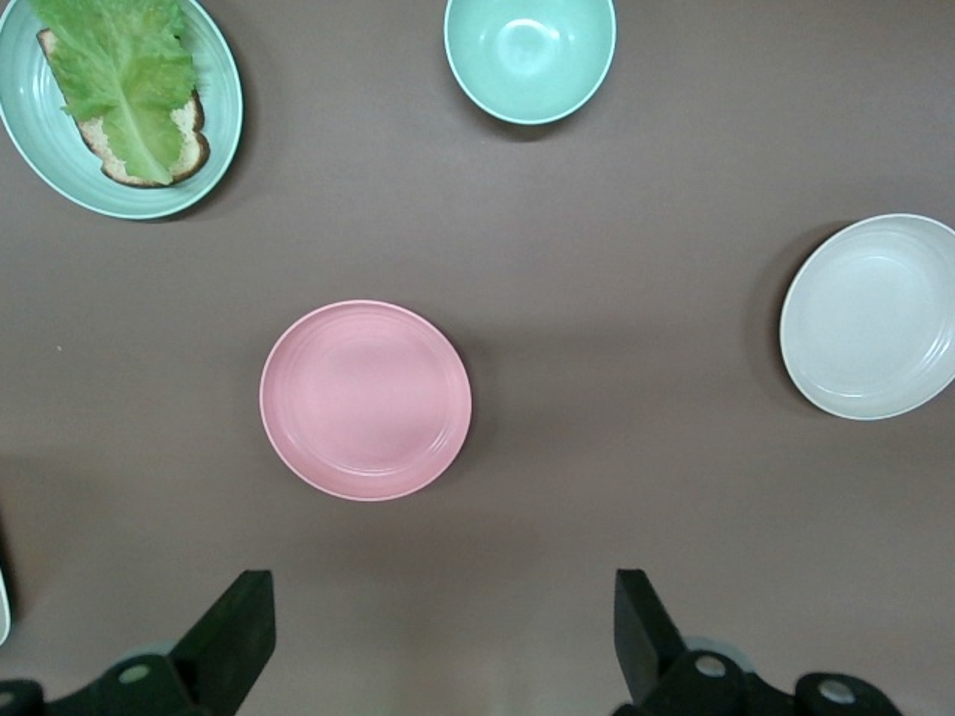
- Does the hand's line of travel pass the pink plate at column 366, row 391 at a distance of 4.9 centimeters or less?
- no
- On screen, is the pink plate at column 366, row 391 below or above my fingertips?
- above
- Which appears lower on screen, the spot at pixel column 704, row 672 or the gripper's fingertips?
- the spot at pixel column 704, row 672
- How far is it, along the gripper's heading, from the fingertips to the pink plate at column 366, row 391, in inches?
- 15.7 inches
